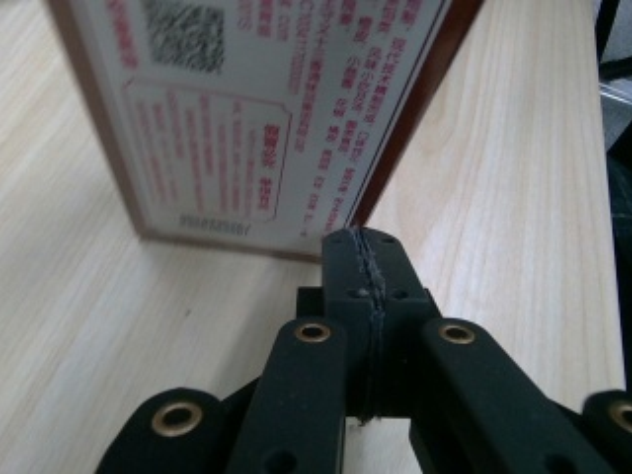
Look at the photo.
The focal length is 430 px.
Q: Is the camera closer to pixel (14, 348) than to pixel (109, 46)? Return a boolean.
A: False
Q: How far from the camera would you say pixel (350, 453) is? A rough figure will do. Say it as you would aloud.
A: Ten centimetres.
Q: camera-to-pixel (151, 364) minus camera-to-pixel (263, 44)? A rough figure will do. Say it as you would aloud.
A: Four centimetres.
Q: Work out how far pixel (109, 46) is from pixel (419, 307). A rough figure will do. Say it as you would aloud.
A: Seven centimetres.
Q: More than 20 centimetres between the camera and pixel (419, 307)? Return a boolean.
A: False
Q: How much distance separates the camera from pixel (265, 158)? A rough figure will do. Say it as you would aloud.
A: Nine centimetres.
